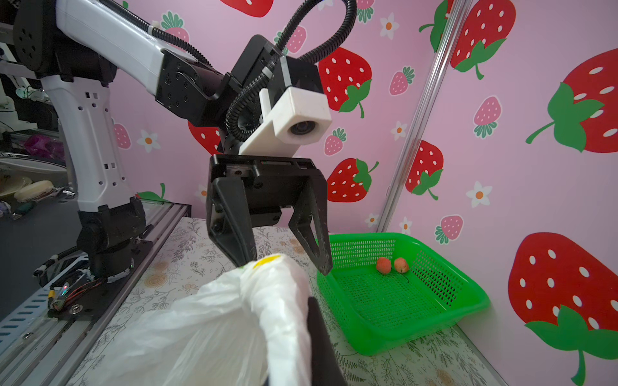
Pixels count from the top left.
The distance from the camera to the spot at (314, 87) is 14.4 cm.
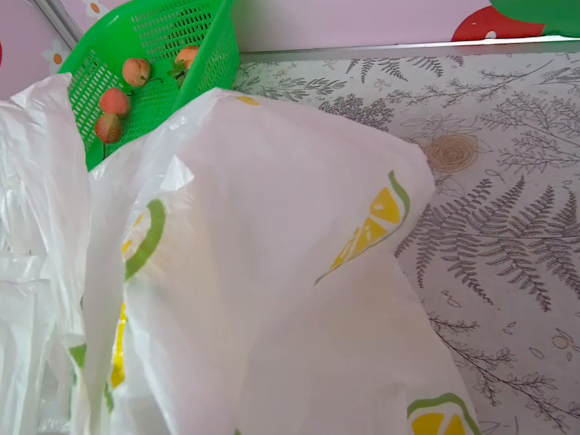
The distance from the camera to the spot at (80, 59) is 57.7 cm.
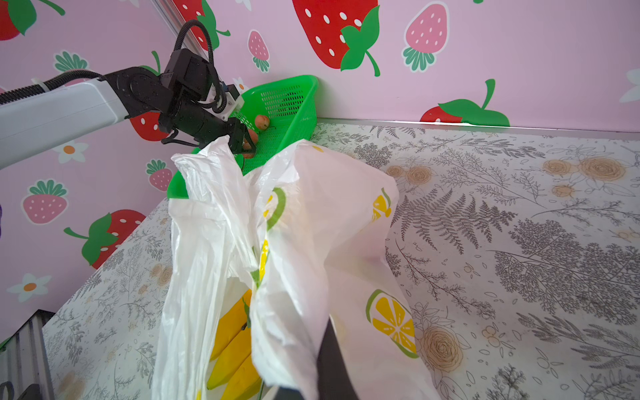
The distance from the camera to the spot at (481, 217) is 30.6 cm.
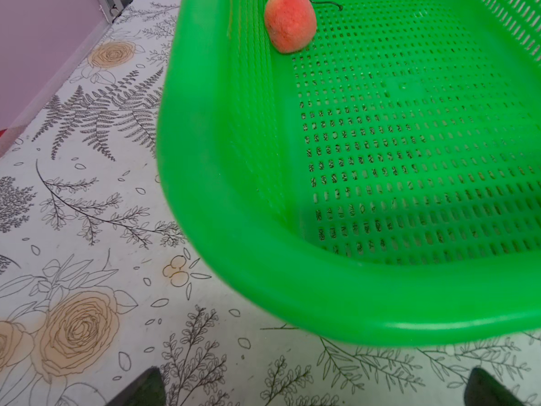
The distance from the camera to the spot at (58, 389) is 15.4 cm.
